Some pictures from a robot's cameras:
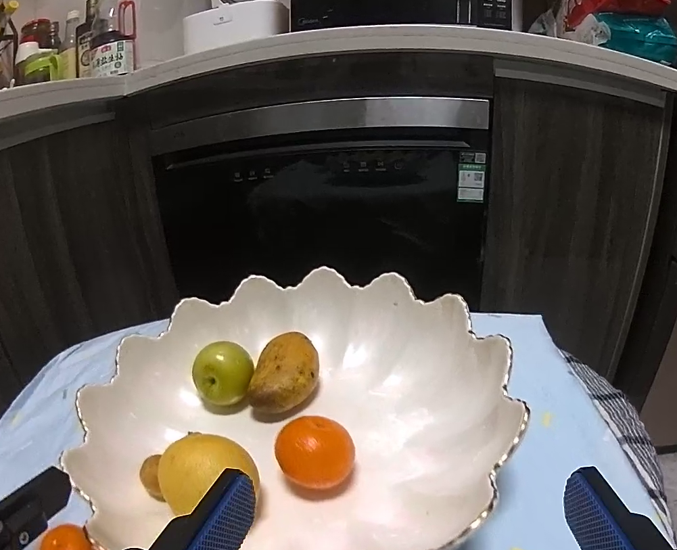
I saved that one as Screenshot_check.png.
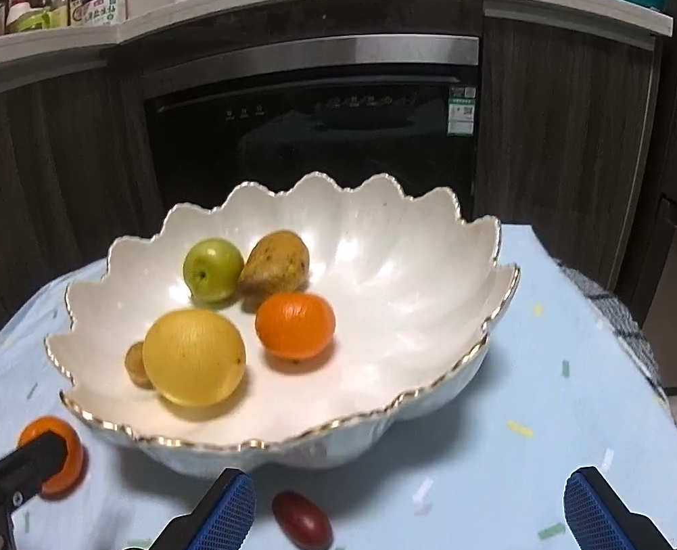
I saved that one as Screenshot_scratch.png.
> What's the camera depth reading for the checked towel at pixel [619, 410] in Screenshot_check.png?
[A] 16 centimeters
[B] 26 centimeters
B
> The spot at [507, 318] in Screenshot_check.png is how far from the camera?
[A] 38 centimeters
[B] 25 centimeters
A
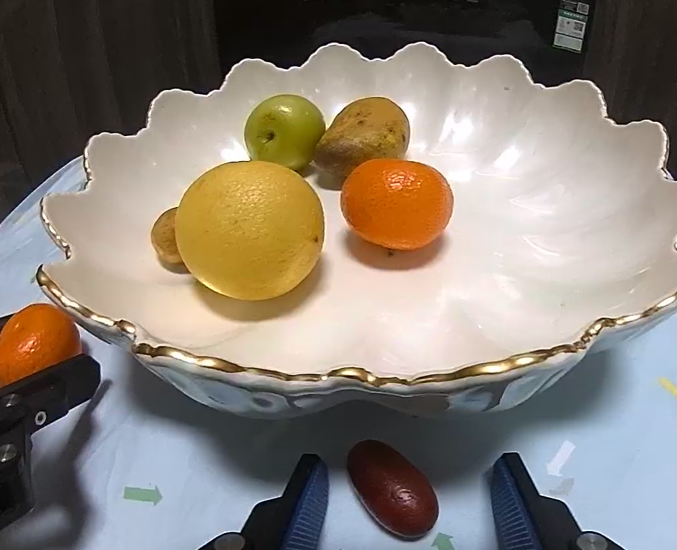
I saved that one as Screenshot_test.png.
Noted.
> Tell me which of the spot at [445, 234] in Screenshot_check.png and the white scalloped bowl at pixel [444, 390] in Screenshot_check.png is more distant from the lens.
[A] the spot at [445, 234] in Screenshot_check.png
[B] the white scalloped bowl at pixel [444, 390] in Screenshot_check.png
A
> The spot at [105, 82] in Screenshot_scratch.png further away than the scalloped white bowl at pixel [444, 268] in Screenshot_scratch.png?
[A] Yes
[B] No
A
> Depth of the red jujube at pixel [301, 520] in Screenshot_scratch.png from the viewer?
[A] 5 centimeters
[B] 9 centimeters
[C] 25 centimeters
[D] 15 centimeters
D
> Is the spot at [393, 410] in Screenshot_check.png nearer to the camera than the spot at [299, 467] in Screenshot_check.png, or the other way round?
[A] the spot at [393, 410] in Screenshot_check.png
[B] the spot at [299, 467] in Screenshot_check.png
B
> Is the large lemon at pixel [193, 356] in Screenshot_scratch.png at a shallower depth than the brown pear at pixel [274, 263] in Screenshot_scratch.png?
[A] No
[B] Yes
B
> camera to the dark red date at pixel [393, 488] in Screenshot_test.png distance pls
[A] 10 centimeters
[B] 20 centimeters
A
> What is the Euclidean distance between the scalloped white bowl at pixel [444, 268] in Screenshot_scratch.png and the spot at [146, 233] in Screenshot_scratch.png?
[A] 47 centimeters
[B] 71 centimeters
B
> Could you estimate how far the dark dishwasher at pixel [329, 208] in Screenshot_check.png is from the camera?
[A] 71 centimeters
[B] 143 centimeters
A
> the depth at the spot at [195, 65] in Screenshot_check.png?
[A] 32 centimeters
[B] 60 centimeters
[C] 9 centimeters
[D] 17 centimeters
B
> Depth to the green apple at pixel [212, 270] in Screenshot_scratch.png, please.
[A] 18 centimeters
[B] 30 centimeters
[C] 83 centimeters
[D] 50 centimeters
B
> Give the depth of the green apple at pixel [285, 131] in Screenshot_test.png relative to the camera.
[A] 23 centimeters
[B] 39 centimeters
A
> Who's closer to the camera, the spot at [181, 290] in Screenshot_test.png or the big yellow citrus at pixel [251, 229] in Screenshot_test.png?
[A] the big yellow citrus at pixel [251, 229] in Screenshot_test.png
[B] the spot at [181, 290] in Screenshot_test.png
A
